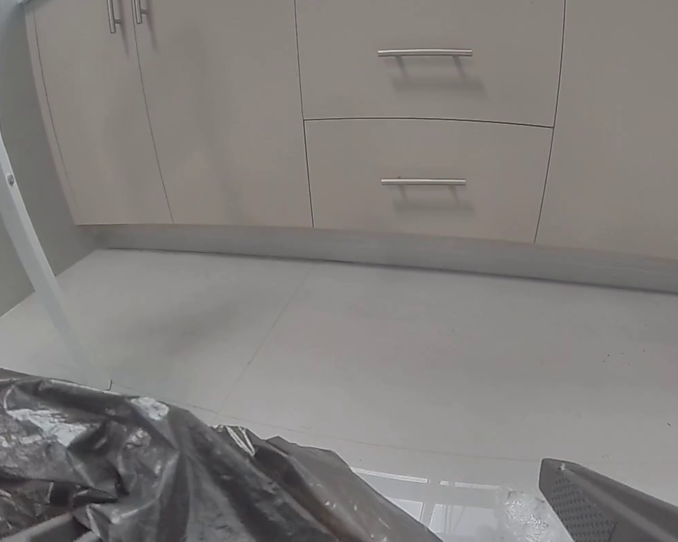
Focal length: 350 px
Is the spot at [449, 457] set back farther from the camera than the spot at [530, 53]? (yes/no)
No
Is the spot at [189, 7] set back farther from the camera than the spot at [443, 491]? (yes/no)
Yes
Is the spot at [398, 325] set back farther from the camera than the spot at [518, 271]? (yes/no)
No
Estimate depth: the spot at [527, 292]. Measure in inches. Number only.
26.6
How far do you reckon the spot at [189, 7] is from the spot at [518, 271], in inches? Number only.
34.3
